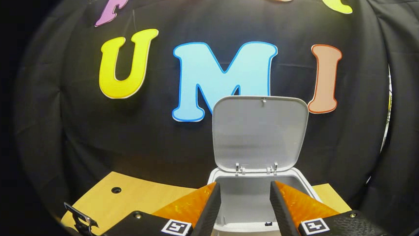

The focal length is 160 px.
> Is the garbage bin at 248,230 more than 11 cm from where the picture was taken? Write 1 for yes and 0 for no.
1
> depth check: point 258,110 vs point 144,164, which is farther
point 144,164
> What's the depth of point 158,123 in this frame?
approx. 54.4 cm
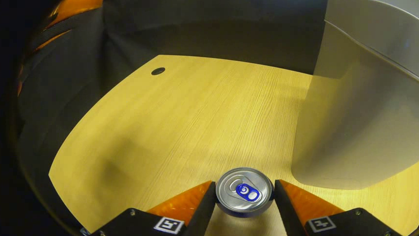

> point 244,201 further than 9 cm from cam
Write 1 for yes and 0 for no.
1
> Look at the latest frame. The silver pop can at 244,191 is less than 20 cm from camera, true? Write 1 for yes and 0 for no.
1
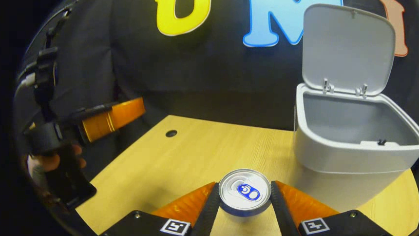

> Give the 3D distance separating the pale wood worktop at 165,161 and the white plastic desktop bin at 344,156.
approx. 53.3 cm
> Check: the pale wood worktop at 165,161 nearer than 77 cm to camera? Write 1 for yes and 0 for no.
1
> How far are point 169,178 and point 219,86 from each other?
approx. 40.4 cm
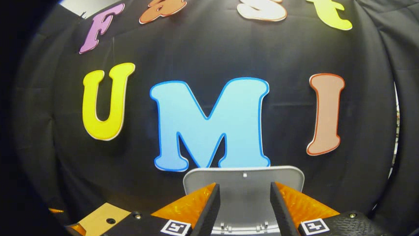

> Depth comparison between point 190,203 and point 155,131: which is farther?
point 155,131
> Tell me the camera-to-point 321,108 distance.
approx. 37.5 cm
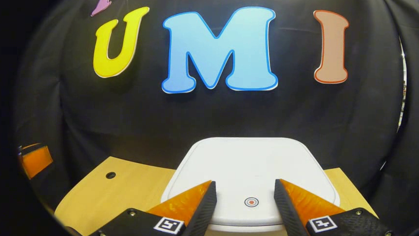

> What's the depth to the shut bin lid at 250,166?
approx. 19.9 cm
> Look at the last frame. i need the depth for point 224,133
approx. 49.1 cm
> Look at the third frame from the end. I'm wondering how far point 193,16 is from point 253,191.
approx. 56.6 cm
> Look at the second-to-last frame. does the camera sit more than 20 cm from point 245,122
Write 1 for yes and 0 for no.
1
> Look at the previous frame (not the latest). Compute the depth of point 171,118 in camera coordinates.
approx. 42.5 cm
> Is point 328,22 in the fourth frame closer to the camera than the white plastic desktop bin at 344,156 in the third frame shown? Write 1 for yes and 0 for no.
0
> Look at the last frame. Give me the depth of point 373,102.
approx. 33.5 cm
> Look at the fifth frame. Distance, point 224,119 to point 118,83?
approx. 42.3 cm
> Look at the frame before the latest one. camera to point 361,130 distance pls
approx. 35.5 cm
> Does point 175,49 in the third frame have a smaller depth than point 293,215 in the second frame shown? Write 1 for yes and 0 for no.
0
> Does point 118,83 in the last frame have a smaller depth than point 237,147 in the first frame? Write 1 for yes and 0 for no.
0
